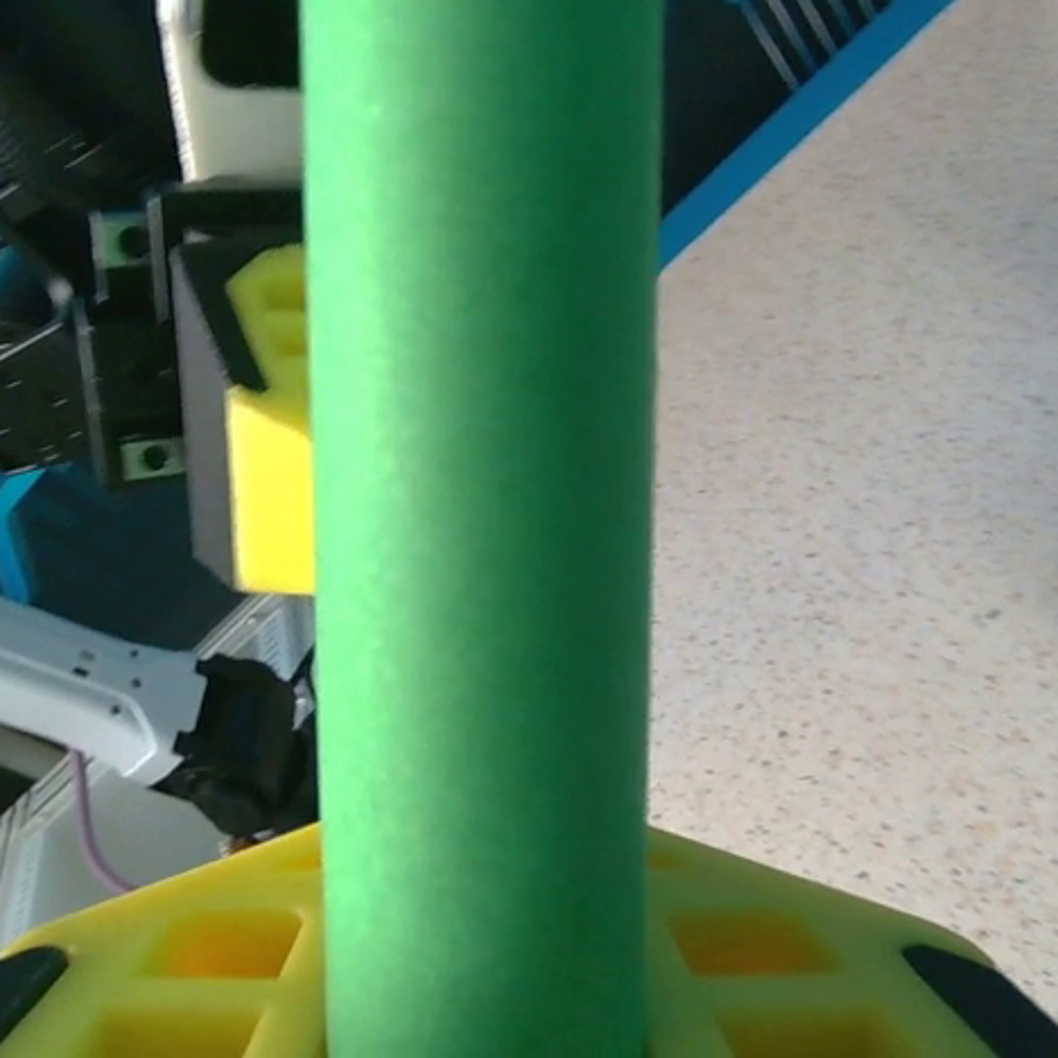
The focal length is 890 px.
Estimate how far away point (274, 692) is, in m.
0.536
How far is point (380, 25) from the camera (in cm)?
4.6
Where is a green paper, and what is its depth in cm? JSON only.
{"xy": [484, 107], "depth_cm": 4.5}
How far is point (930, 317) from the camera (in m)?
0.485
